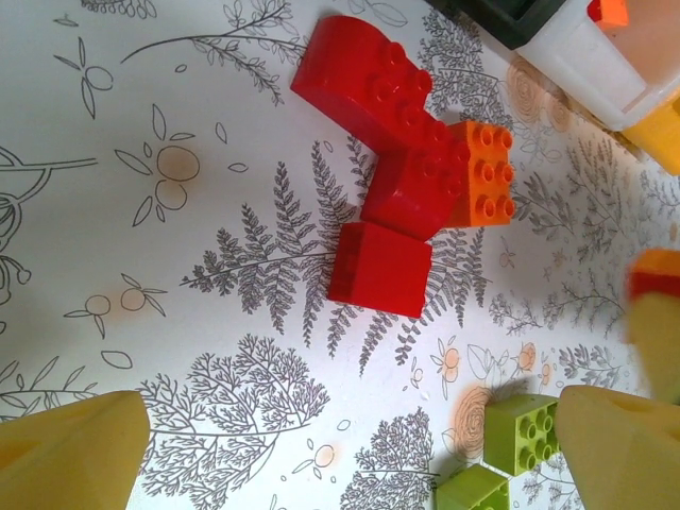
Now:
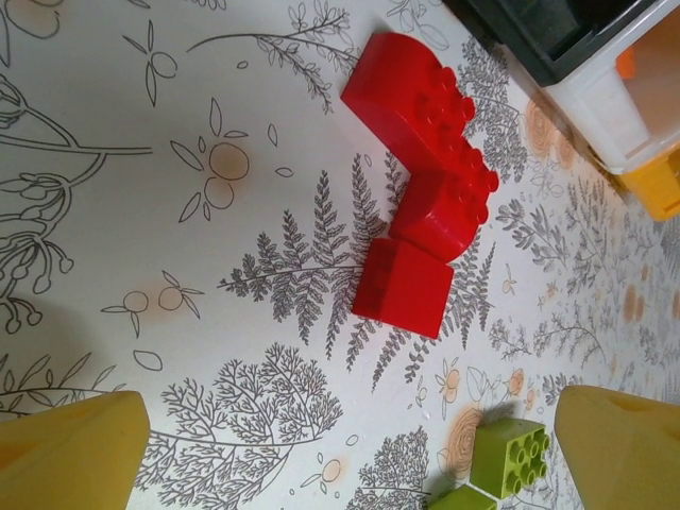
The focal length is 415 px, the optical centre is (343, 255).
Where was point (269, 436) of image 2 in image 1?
[252, 425]
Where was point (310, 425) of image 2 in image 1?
[296, 412]
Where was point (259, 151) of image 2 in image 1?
[209, 150]
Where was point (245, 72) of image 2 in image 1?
[185, 75]
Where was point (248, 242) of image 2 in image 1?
[207, 239]
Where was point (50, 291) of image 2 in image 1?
[11, 302]
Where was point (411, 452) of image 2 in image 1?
[412, 433]
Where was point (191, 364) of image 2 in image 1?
[162, 361]
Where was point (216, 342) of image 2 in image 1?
[185, 338]
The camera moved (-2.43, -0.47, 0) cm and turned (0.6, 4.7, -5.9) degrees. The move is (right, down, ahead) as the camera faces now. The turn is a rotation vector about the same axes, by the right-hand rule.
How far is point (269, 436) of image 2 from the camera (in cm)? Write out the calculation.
Match in image 1: (252, 425)
Lens distortion: small
Corrected for the turn = (252, 425) rotated by (-0.6, -4.7, 5.9) degrees = (197, 422)
Disparity in x = 197 - 269 = -72 px
Pixels from centre = 197 - 343 = -146 px
Depth = (focal length · move right - pixels from centre · move ahead) / disparity = (415 · (-2.43) - (-146) · 0) / (-72) = (-1008.45 - 0) / (-72) = -1008.45 / (-72) = 14.0 cm
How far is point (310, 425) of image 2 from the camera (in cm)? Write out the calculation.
Match in image 1: (296, 412)
Lens distortion: small
Corrected for the turn = (296, 412) rotated by (-0.6, -4.7, 5.9) degrees = (244, 412)
Disparity in x = 244 - 310 = -66 px
Pixels from centre = 244 - 343 = -99 px
Depth = (focal length · move right - pixels from centre · move ahead) / disparity = (415 · (-2.43) - (-99) · 0) / (-66) = (-1008.45 - 0) / (-66) = -1008.45 / (-66) = 15.3 cm
